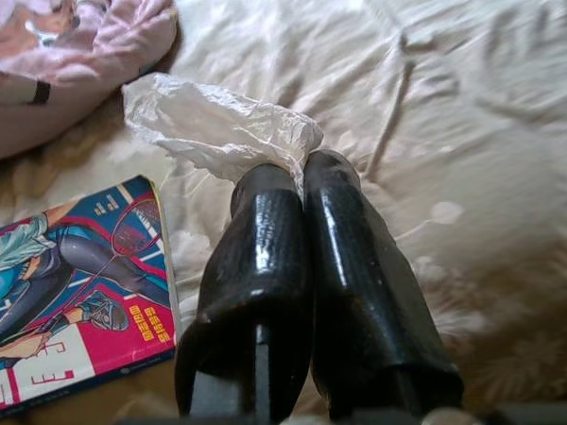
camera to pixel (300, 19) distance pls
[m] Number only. 0.488
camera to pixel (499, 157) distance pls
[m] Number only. 0.315
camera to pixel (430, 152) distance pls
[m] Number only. 0.327
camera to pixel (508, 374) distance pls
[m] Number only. 0.275
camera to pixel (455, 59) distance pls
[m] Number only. 0.398
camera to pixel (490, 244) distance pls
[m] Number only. 0.278
